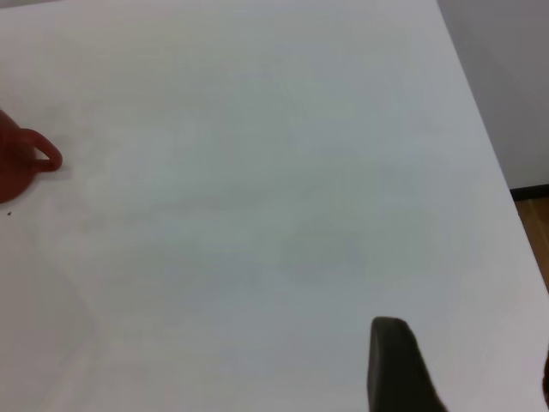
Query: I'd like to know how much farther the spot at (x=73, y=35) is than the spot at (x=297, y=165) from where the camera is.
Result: Roughly 9.3 cm farther from the camera.
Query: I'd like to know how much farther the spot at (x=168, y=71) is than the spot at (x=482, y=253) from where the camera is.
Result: Roughly 11.1 cm farther from the camera.
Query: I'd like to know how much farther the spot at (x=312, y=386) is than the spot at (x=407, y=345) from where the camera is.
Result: Roughly 29.8 cm farther from the camera.
